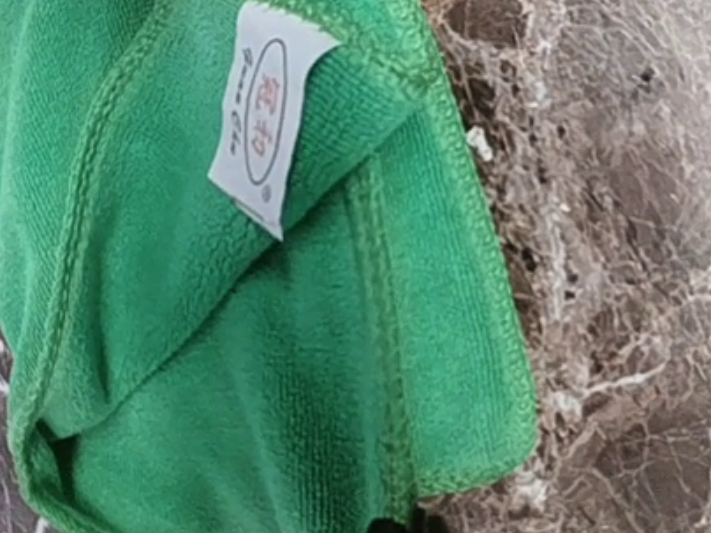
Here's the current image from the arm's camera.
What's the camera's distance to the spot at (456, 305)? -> About 0.126 m from the camera.
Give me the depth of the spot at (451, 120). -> I'd say 0.117 m.
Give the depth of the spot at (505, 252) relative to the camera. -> Roughly 0.131 m.
